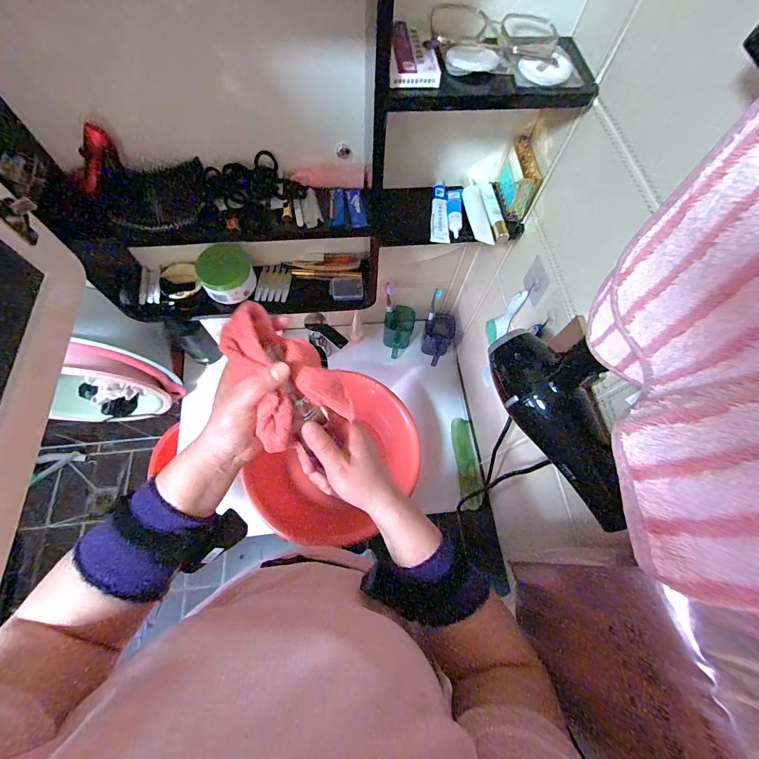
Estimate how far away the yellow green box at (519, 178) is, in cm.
53.2
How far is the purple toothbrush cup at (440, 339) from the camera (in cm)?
91.0
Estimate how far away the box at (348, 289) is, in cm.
68.8
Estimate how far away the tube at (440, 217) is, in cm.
54.8
